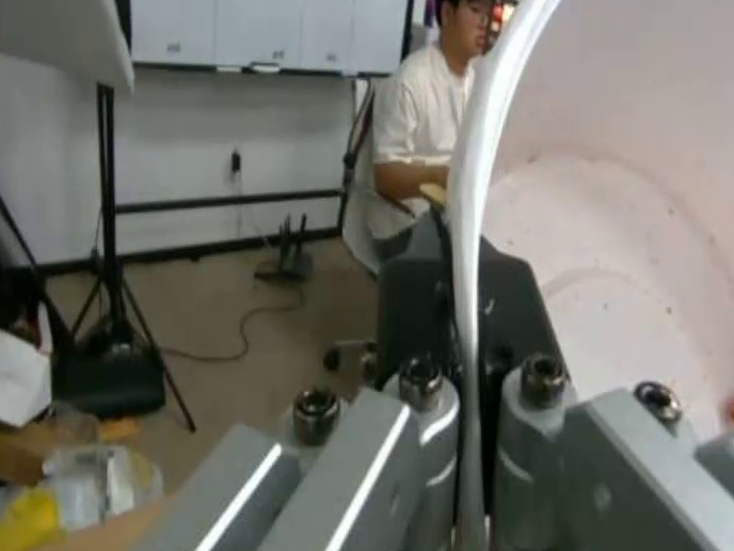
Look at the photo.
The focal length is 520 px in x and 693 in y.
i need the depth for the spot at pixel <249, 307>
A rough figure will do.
2.7 m
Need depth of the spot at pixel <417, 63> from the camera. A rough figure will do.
2.0 m
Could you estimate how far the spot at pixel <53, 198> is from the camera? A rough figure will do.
2.5 m
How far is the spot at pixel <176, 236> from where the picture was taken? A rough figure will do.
2.8 m
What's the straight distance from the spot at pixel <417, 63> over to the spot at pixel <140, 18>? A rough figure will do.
1.3 m
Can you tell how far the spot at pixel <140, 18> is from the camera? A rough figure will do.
2.3 m
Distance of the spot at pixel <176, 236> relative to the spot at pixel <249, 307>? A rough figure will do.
0.5 m
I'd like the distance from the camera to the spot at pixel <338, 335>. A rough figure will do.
2.6 m
